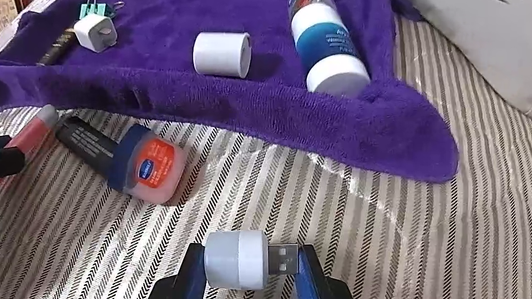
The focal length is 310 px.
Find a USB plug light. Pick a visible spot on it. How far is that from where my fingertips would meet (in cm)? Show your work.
Where the fingertips would meet: at (254, 259), depth ≈ 12.9 cm
USB plug light: at (245, 260), depth ≈ 10.6 cm
Ahead = object depth − fingertip depth = 10.6 − 12.9 = -2.3 cm
Right of the fingertips ≈ -0.3 cm
Down from the fingertips ≈ -0.6 cm
Straight-line distance = √(ahead² + right² + down²) = √((-2.3)² + (-0.3)² + (-0.6)²) = 2.4 cm
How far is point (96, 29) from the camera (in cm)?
21.8
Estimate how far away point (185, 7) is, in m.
0.259
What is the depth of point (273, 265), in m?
0.113
